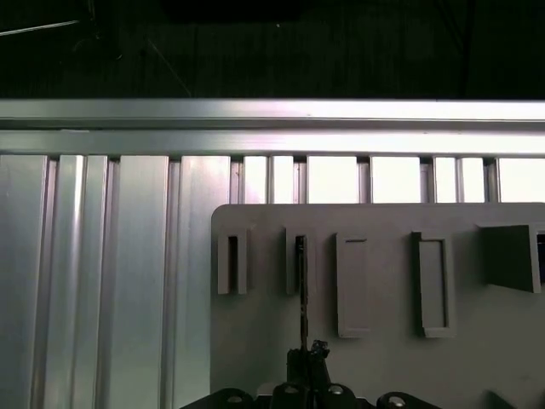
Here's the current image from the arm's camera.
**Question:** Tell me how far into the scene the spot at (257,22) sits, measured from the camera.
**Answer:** 104.0 cm.

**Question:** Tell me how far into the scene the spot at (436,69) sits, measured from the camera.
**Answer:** 102.2 cm.

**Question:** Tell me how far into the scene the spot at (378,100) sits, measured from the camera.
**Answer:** 21.4 cm.

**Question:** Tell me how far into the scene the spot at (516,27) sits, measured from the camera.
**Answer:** 103.5 cm.

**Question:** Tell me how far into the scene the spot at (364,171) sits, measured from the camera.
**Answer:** 21.3 cm.

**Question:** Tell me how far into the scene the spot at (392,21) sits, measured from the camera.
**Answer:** 103.6 cm.

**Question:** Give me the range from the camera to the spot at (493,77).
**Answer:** I'd estimate 102.2 cm.

